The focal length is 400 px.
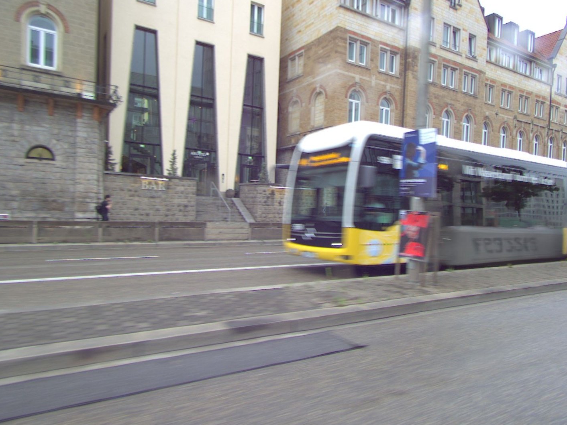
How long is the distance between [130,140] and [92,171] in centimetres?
665

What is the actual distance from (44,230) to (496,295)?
549 inches

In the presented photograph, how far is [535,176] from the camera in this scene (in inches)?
494

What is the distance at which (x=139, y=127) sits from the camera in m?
24.1

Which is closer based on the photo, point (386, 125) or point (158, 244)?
point (386, 125)

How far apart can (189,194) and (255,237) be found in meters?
5.16

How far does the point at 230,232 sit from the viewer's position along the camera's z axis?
1765 centimetres

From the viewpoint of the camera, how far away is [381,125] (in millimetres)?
9276

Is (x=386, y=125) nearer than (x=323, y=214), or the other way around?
(x=386, y=125)

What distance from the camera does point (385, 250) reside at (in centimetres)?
894

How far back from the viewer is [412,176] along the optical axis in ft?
24.2

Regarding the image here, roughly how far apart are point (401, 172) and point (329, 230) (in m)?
2.59

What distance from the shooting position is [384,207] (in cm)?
901

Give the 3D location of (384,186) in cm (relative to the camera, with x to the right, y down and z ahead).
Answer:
(222, -55, 876)

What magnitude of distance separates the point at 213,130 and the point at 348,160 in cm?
1882

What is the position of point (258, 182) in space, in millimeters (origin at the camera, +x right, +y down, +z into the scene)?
(-1524, -1704, 23316)

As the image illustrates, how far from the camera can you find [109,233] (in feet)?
48.7

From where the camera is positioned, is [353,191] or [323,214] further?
[353,191]

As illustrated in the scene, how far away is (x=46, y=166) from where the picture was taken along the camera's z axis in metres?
16.9

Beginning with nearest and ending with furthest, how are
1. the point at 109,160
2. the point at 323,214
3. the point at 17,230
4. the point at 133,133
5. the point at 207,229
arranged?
the point at 323,214 < the point at 17,230 < the point at 207,229 < the point at 109,160 < the point at 133,133

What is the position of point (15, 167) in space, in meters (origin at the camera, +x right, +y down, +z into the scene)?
(-11.32, -1.85, 16.31)

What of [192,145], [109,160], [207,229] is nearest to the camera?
[207,229]

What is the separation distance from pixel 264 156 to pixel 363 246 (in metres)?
20.7
